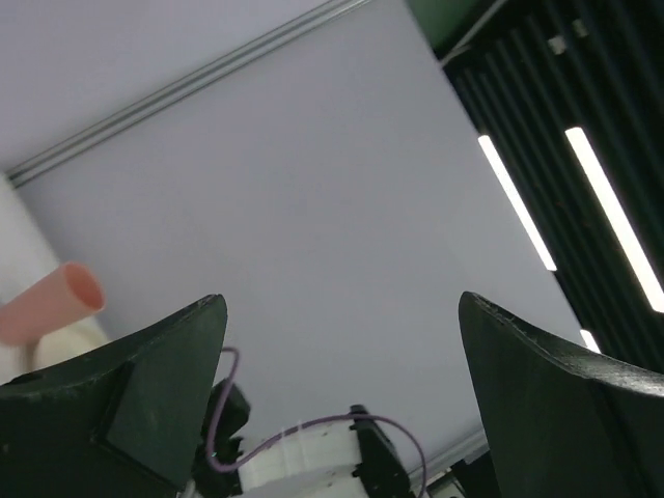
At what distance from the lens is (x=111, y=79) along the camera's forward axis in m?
0.73

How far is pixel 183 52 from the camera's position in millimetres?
773

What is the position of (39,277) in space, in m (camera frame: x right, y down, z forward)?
(-0.531, 0.050, 0.715)

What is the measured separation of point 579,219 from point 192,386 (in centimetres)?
231.7

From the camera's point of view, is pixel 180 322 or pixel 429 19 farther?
pixel 429 19

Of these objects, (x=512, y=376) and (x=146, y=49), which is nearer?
(x=512, y=376)

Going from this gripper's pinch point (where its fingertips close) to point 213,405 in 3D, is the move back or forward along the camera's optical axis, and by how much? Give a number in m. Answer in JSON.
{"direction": "forward", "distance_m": 0.443}

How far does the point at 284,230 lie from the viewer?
0.90 metres

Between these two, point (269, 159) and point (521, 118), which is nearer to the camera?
point (269, 159)

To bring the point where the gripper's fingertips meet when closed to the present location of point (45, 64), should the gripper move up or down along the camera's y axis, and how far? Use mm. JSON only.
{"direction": "up", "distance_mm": 303}

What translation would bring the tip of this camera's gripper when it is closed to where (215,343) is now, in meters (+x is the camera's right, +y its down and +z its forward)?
(-0.042, 0.013, -0.012)

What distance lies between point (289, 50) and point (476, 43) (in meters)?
1.54

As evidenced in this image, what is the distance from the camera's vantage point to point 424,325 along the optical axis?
92.1cm

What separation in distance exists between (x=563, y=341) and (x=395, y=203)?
829 millimetres

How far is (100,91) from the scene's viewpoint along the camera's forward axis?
745mm

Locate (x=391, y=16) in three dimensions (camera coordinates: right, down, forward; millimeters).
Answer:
(121, -521, 896)

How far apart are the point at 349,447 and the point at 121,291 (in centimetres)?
59.3

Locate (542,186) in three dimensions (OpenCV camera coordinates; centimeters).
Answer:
(111.7, -34.6, 219.7)

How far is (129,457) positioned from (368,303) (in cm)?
84.1

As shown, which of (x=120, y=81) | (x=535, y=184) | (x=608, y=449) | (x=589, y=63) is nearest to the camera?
(x=608, y=449)

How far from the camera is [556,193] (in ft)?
6.77

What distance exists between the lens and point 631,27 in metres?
1.42

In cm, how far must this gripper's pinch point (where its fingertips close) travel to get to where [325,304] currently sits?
76.5

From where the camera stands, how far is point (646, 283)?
5.982 ft

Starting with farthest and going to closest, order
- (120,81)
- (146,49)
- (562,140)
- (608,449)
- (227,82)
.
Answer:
(562,140) > (227,82) > (120,81) > (146,49) > (608,449)

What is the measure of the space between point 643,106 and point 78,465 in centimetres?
197.9

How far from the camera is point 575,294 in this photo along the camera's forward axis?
7.492 ft
